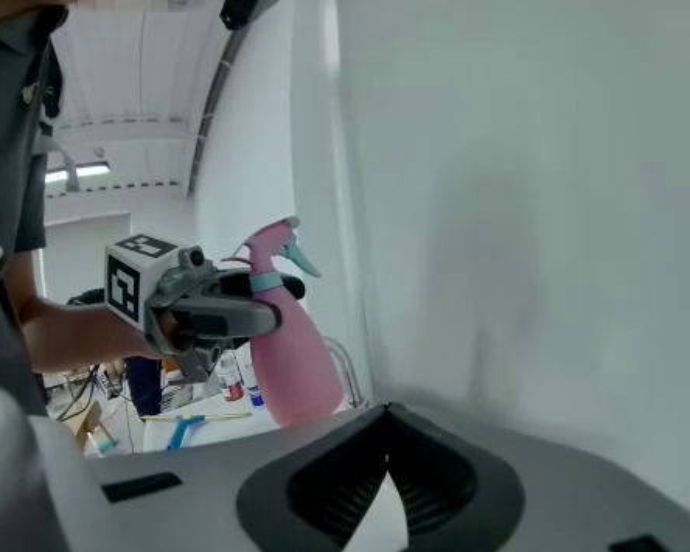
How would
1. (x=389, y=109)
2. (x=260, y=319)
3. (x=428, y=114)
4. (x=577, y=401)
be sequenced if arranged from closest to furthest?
1. (x=260, y=319)
2. (x=577, y=401)
3. (x=428, y=114)
4. (x=389, y=109)

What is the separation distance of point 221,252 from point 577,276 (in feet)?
6.097

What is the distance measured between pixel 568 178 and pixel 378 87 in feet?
1.814

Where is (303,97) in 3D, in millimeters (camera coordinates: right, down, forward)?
(-145, -542, 634)

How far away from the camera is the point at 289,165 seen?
2.078 feet

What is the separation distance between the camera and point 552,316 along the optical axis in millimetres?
320

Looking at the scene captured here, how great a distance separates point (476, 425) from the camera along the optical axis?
456mm

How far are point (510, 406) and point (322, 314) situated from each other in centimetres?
54.3

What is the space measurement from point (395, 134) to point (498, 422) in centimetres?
77.0

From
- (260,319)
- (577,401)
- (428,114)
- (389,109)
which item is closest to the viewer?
(260,319)

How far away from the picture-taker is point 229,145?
1.232 meters

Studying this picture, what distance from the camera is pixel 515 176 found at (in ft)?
1.134

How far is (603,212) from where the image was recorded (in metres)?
0.230

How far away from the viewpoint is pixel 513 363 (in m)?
0.388

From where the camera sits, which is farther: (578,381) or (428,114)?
(428,114)

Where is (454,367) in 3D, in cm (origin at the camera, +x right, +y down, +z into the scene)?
(26.3, 22.8, 50.9)

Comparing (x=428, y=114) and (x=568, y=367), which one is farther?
(x=428, y=114)

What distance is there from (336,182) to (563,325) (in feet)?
2.282

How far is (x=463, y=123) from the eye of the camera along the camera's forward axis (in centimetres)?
40.6

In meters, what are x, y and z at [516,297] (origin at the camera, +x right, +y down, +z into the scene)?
(0.329, 0.041, 0.375)

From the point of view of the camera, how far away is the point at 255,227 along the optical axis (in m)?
0.918

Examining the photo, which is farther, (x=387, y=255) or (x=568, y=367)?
(x=387, y=255)

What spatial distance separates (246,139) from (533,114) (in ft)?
3.463
